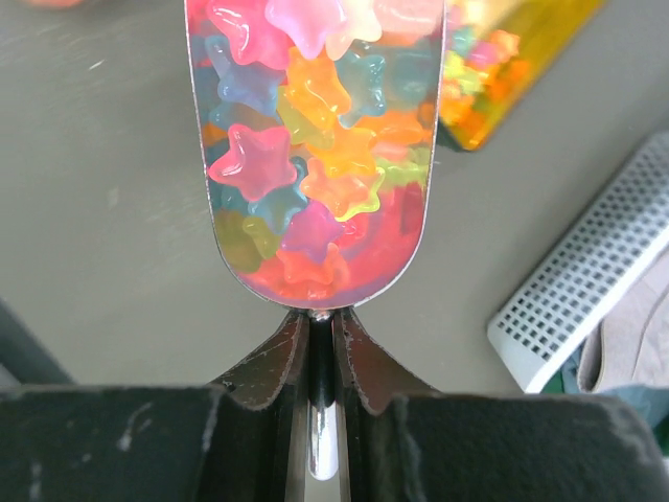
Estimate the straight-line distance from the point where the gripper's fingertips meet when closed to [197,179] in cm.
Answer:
17.2

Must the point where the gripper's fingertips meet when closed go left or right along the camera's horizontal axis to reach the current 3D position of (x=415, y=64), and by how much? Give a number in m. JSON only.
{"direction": "right", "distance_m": 0.023}

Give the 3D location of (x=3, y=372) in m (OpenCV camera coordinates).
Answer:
(-0.230, 0.082, 0.281)

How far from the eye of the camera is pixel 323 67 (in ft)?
0.323

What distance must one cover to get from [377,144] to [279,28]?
0.119 ft

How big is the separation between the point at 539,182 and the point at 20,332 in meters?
0.445

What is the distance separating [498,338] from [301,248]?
35.9 cm

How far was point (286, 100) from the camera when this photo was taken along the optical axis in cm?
10.1

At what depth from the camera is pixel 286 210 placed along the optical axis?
10.8cm

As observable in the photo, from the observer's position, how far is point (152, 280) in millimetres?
292

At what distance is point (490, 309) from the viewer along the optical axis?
435 mm

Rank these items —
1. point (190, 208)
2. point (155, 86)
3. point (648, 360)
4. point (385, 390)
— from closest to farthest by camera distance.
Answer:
point (385, 390)
point (155, 86)
point (190, 208)
point (648, 360)

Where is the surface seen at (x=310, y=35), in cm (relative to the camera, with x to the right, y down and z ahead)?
(-0.6, -5.2, 9.6)

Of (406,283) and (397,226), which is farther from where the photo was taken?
(406,283)

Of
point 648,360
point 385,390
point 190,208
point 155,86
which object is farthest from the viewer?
point 648,360

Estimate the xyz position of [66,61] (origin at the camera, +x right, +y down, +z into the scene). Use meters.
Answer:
(-0.151, -0.109, 0.228)

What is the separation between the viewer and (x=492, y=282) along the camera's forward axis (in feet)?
1.381

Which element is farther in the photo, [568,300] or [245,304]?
[568,300]

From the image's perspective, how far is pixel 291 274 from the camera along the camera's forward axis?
114 millimetres

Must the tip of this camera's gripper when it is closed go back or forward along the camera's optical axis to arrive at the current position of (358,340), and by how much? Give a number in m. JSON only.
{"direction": "back", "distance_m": 0.045}

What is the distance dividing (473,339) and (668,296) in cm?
19.0

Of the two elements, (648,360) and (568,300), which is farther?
(648,360)

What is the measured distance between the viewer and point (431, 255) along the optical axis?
37.8 centimetres

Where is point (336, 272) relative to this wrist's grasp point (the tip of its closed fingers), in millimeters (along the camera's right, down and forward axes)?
(4, -15, -33)

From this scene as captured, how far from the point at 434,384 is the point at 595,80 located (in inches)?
13.29

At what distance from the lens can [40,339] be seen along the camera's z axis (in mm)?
279
